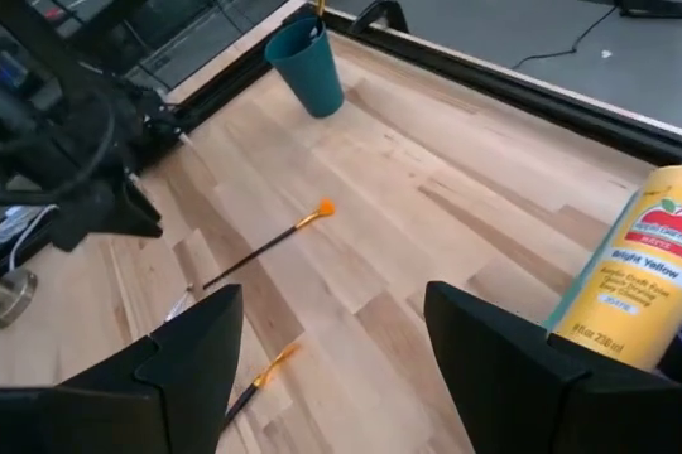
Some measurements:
(1) If someone said the dark teal cup is to the right of the yellow bottle at [635, 300] in this photo, would they be wrong?
Solution: Yes
(2) If they were exactly equal in size, which would fill more of the frame: the dark teal cup or the yellow bottle at [635, 300]?
Solution: The yellow bottle
(3) After turning the image 90 degrees clockwise, is the dark teal cup below or above the yellow bottle at [635, 300]?
Solution: Above
(4) If a robot cleared objects in order of distance from the camera, farthest first, would the yellow bottle at [635, 300] be cleared before the dark teal cup?
Solution: No
